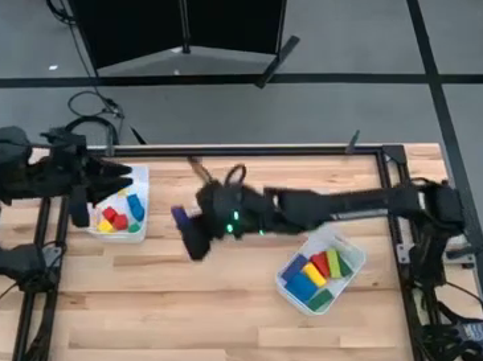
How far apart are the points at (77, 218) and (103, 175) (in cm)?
12.1
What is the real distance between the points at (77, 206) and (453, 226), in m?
0.592
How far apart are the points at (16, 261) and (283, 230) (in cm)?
57.7
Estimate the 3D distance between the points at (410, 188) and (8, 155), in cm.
60.3
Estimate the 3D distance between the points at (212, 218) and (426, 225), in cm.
36.4
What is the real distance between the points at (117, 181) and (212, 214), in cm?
18.7
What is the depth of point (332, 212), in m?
0.699
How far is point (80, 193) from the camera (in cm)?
62.7
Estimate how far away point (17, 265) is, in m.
0.892
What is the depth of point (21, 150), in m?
0.605
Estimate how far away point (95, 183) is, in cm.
66.5
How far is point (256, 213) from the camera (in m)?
0.713
